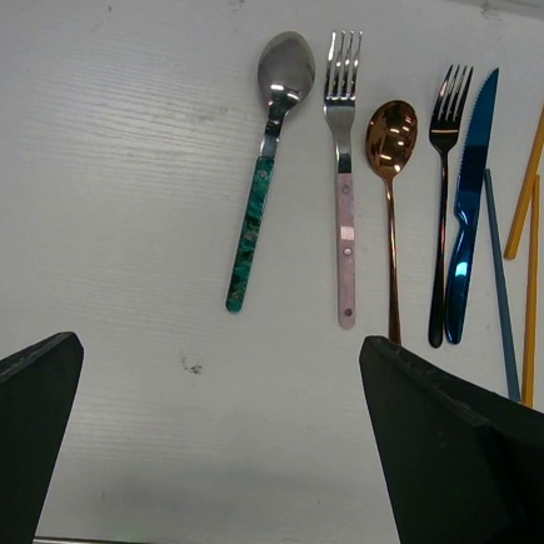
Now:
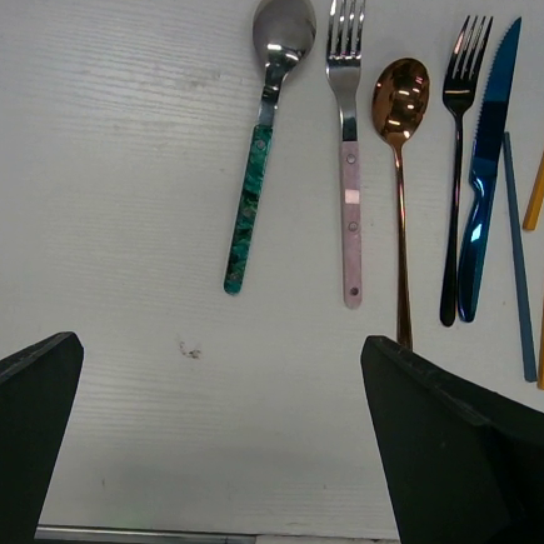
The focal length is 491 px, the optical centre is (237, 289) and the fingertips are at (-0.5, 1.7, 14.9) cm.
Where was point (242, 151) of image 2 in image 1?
[245, 180]
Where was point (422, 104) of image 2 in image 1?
[410, 141]
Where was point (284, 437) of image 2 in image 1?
[280, 452]
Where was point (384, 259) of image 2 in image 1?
[376, 282]
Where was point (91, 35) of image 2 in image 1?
[110, 72]
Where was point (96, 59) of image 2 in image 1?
[114, 93]
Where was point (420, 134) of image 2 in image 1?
[409, 168]
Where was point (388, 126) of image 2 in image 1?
[380, 161]
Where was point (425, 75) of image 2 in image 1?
[414, 116]
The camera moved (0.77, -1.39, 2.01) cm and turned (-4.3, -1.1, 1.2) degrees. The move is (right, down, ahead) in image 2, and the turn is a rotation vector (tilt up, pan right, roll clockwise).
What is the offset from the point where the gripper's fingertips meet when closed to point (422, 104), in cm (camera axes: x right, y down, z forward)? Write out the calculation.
Same point in image 1: (410, 141)
Lens distortion: small
Corrected for the turn = (410, 141) rotated by (4.3, 1.1, -1.2) degrees = (422, 95)
Disparity in y = 95 - 104 = -9 px, too small to triangulate
Depth ≈ 32.0 cm
Right of the camera ≈ 12.2 cm
Down from the camera ≈ -12.2 cm
Offset = (right, down, depth) - fingertips = (12.2, -12.2, 32.0) - (-0.5, 1.7, 14.9) = (12.7, -13.9, 17.1) cm
Between the fingers? no
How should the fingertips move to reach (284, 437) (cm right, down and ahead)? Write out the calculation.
Same point in image 1: (280, 452)
Lens distortion: small
Corrected for the turn = (280, 452) rotated by (4.3, 1.1, -1.2) degrees = (291, 411)
Disparity in y = 411 - 437 = -26 px
Pixels from centre = 411 - 289 = 122 px
Depth = (focal length * move down - pixels from centre * move ahead) / disparity = (491 * (-1.39) - 122 * 2.01) / (-26) = (-682.49 - 245.22) / (-26) = -927.71 / (-26) = 35.7 cm
Right of the camera = (x - centre x) * depth / focal length = (284 - 237) * 35.7 / 491 = 3.4 cm
Down from the camera = (y - centre y) * depth / focal length = (437 - 289) * 35.7 / 491 = 10.8 cm
Offset = (right, down, depth) - fingertips = (3.4, 10.8, 35.7) - (-0.5, 1.7, 14.9) = (3.9, 9.1, 20.8) cm
Between the fingers? no
